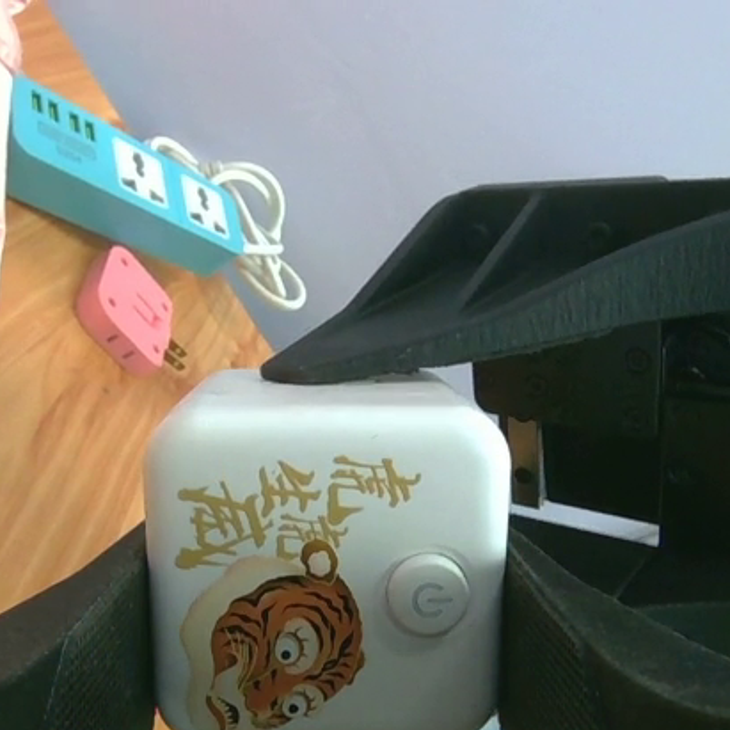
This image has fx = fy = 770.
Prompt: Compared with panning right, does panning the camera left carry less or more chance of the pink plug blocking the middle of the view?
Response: More.

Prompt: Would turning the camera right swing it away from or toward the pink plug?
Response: Away from.

